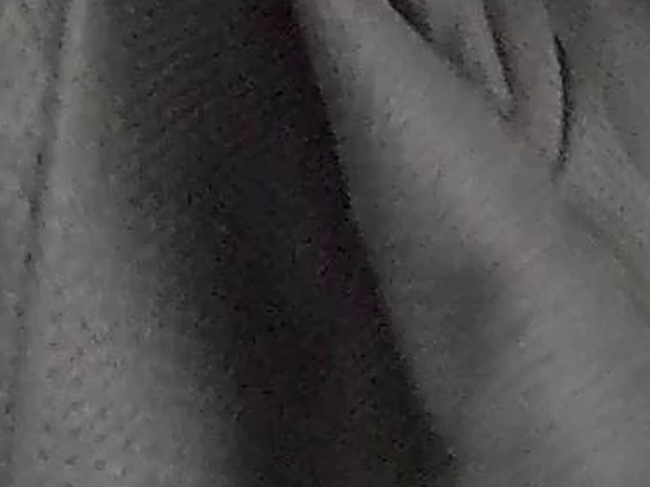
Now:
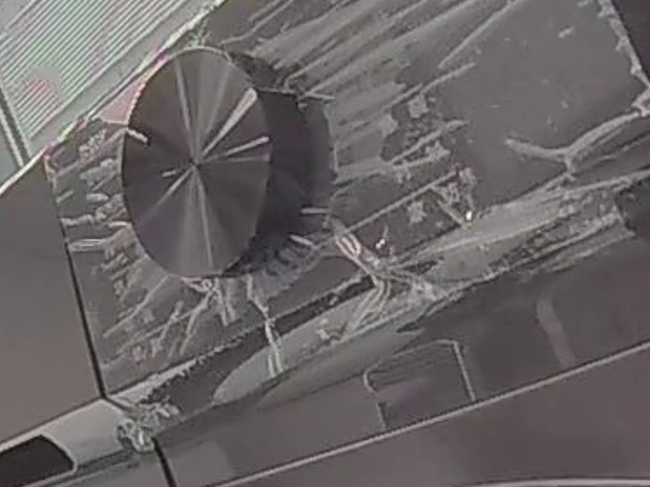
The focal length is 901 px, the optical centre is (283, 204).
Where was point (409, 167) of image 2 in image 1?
out of view
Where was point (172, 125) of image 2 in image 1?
out of view
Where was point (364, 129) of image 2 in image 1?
out of view
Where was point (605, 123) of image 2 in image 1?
out of view
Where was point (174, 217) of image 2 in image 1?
out of view
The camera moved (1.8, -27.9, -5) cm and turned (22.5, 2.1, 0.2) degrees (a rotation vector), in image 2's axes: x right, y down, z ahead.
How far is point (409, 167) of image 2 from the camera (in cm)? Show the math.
Same point in image 1: out of view, so can't triangulate
Depth by eye ~ 19.9 cm
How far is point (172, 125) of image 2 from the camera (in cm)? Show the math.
Same point in image 1: out of view, so can't triangulate
Depth by eye ~ 23.3 cm
